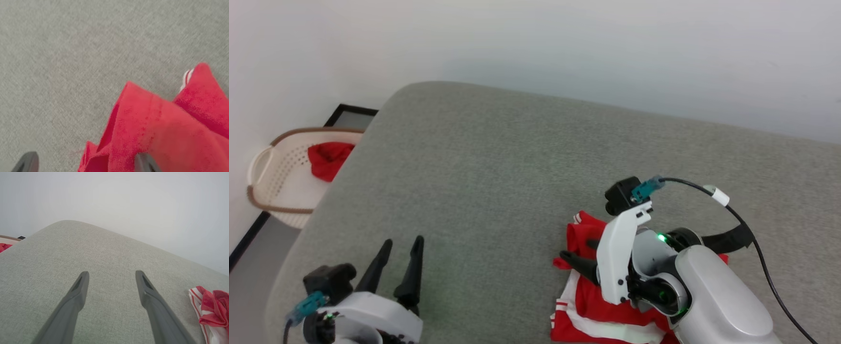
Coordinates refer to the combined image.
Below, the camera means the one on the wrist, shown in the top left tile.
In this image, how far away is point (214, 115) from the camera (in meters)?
0.159

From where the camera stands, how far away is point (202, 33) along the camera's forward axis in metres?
0.195

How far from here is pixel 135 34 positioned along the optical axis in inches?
8.34

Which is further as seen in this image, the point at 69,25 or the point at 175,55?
the point at 69,25

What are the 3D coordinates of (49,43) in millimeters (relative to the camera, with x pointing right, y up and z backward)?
(-64, 42, -241)

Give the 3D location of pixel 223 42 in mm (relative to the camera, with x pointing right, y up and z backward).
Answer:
(76, 30, -187)

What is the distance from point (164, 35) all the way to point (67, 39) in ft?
0.287

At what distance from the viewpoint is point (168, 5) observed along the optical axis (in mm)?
215

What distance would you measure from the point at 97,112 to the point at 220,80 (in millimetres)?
89

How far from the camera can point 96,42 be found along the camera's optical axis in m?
0.222

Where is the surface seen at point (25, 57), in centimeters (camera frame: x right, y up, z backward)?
(-9.0, 2.9, -24.5)

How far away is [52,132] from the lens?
202 mm

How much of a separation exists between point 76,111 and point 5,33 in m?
0.138

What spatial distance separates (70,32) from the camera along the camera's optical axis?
0.777 ft

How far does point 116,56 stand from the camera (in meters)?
0.209

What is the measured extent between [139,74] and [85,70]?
0.156 ft

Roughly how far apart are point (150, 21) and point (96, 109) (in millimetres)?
85

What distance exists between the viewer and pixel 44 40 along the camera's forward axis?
0.245 metres

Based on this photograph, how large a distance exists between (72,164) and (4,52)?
149mm
